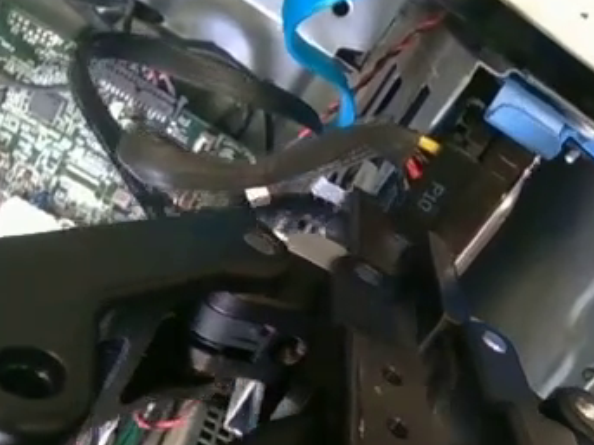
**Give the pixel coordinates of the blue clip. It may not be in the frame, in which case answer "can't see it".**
(527, 118)

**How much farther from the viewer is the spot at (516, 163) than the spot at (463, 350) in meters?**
0.034

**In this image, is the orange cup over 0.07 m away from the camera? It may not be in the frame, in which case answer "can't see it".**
can't see it

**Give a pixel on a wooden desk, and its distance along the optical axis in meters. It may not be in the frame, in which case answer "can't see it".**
can't see it

